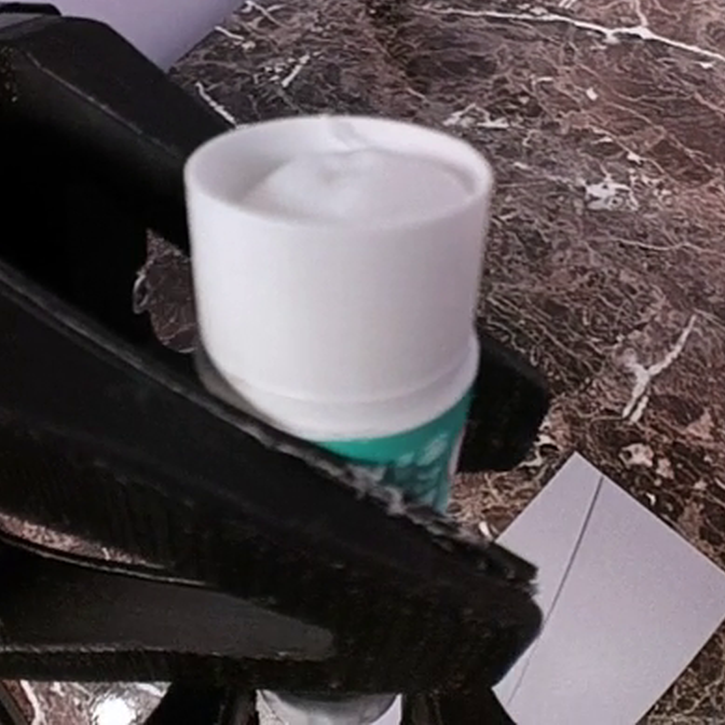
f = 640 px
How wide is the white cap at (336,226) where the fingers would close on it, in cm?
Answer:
2.2
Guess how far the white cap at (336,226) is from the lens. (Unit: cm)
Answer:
4.4
